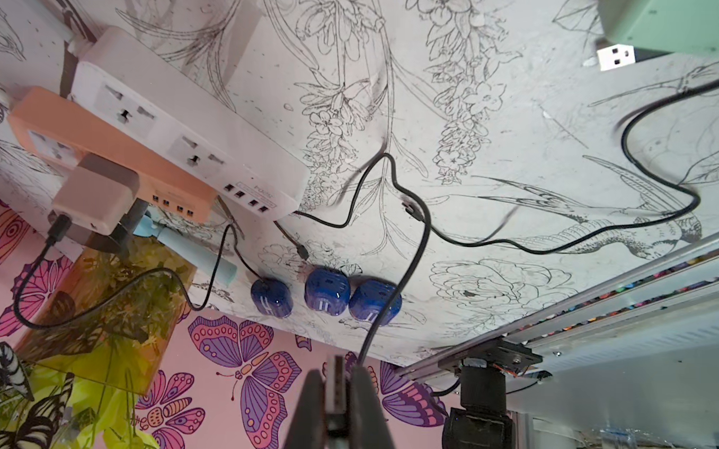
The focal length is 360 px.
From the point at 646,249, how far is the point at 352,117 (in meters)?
0.234

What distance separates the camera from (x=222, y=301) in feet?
2.212

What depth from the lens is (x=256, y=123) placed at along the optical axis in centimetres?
24.2

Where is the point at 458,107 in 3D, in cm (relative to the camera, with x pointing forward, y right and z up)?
(20.0, 5.5, 6.2)

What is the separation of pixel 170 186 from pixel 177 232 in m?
0.182

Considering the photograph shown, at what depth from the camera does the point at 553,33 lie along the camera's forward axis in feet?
0.515

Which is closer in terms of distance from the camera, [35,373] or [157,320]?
[35,373]

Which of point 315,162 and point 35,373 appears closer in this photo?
point 315,162

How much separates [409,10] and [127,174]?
239mm

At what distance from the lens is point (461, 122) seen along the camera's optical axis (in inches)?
8.23

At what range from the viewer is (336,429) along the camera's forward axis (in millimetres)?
87

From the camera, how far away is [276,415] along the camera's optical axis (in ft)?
2.595

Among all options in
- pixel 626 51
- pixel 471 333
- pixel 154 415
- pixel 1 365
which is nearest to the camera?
pixel 626 51

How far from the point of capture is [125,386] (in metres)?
0.423

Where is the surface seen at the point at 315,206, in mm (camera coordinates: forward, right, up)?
(322, -41, 17)

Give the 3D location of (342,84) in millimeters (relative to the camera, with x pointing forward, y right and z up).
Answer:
(201, -11, 77)

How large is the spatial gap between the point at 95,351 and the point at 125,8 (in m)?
0.366

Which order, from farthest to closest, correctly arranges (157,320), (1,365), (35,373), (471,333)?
(471,333), (157,320), (35,373), (1,365)

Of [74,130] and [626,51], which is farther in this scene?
[74,130]

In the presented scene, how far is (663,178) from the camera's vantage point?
0.714ft

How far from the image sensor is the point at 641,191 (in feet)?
0.755

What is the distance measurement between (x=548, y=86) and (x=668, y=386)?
522 mm
